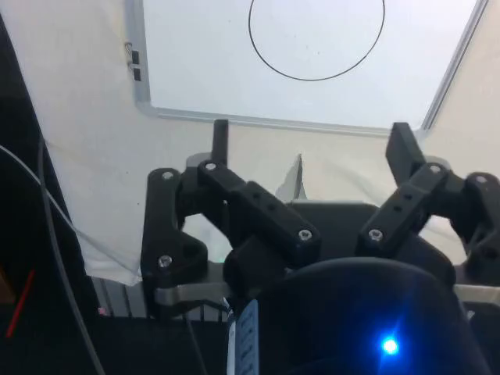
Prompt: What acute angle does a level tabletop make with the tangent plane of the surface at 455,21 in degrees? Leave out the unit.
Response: 3

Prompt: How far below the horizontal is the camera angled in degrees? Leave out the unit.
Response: 45

